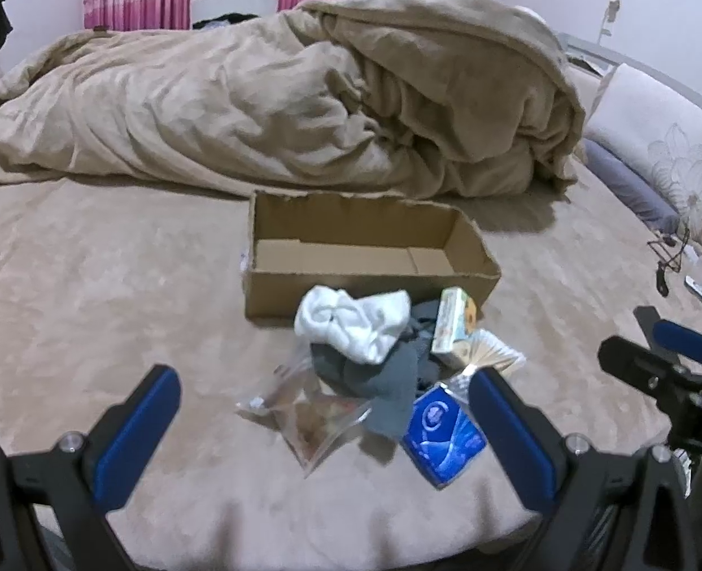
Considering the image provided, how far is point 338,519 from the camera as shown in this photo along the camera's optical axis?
8.50 inches

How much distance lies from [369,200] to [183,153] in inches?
10.91

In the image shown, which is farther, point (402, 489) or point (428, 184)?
point (428, 184)

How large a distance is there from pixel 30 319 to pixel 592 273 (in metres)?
0.807

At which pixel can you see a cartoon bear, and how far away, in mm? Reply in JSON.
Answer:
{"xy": [452, 318], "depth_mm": 300}

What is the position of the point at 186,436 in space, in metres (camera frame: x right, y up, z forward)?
(-0.124, -0.118, 0.228)

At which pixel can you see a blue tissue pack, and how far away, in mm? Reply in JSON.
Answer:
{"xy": [441, 425], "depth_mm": 268}

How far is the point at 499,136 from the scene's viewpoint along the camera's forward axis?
1.463 ft

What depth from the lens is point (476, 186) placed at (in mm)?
572

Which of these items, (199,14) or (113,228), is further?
(199,14)

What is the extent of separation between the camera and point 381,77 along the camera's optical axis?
44.5 centimetres

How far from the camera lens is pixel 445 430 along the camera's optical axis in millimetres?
267

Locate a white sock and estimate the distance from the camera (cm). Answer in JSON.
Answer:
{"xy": [353, 323], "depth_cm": 24.8}

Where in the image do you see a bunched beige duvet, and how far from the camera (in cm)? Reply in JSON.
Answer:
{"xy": [280, 100], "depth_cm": 39.6}

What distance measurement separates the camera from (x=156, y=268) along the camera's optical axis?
0.338 meters

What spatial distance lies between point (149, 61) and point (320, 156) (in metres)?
0.400

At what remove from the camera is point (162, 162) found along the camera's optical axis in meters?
0.421

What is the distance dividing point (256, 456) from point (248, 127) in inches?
15.41

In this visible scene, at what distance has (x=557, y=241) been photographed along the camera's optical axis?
0.559m

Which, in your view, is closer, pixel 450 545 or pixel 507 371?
pixel 450 545

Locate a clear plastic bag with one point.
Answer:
[308,411]

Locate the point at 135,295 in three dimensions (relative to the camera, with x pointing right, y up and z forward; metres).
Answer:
(-0.219, -0.012, 0.306)
